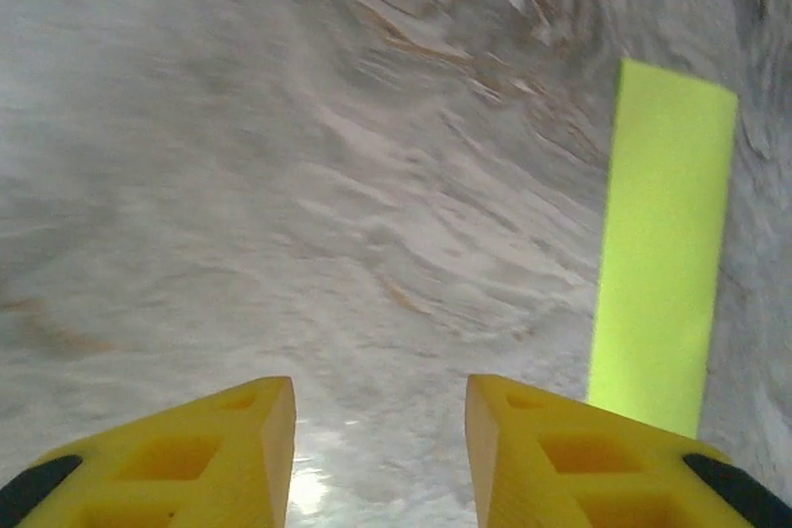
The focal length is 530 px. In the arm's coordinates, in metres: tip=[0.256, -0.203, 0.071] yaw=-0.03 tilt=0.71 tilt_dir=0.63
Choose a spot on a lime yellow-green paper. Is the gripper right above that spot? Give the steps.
Lime yellow-green paper: pixel (675, 123)
Where the gripper would land: (259, 333)
Error right in the image ≈ 0.201 m
Error up in the image ≈ 0.069 m
Image right, in the arm's axes = (cos(yaw), sin(yaw)) = (cos(-0.03), sin(-0.03)) = (1.000, -0.030)
Image up, in the arm's axes = (-sin(yaw), cos(yaw)) = (0.030, 1.000)
Move = error right * image right + error up * image up = 0.201 * (1.000, -0.030) + 0.069 * (0.030, 1.000) = (0.203, 0.063) m
Target = tip + move = (0.256, -0.203) + (0.203, 0.063) = (0.459, -0.140) m
Length of the move = sqrt(0.203^2 + 0.063^2) = 0.213 m
Lined up (within 0.02 m)? 0.213 >= 0.02, so no
